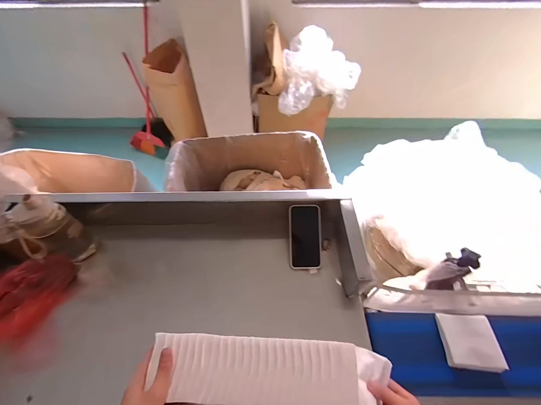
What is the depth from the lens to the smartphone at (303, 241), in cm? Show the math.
Edge pixels: (304, 204), (306, 269)
True size across the view: about 15.8 cm
Size in the image = sqrt((306 - 304)^2 + (269 - 204)^2) = 65 px
Focal length: about 250 px
Distance from the camera = focal length * true size / size in the image = 250 * 15.8 / 65 = 60.8 cm
